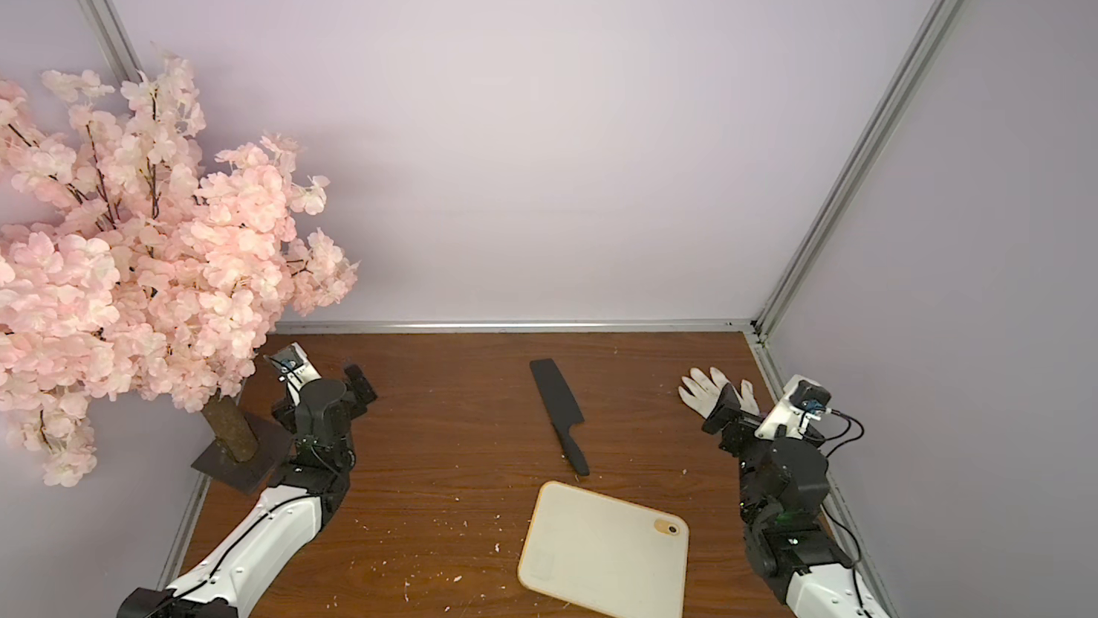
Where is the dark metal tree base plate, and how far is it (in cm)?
(215, 462), 102.4 cm
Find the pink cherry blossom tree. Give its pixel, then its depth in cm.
(206, 251), 65.2 cm
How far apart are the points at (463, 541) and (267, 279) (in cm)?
53.2
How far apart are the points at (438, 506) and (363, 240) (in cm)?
76.4
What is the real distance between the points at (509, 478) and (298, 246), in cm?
53.8
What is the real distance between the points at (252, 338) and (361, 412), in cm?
19.1
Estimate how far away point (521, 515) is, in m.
0.94
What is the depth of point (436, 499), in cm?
96.5
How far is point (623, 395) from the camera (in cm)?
110.2
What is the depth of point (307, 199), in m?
0.69
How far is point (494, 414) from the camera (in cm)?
107.1
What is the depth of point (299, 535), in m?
0.58
